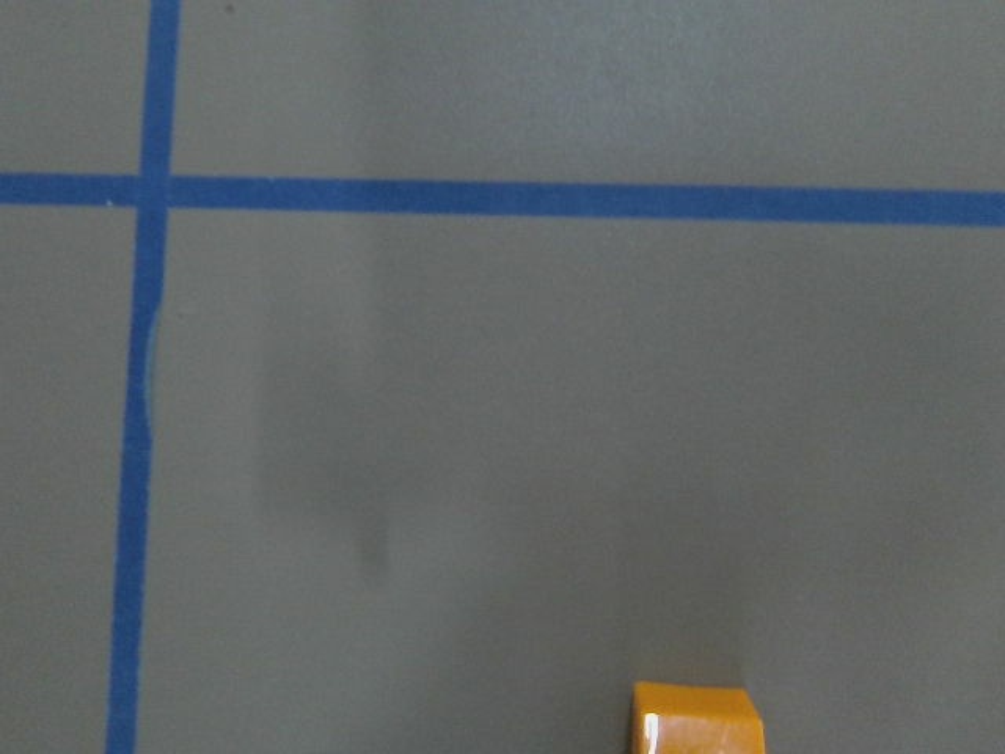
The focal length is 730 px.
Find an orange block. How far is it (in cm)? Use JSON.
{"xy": [676, 718], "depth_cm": 19.1}
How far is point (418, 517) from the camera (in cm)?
21.4
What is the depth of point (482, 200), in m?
0.213
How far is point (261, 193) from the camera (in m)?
0.219
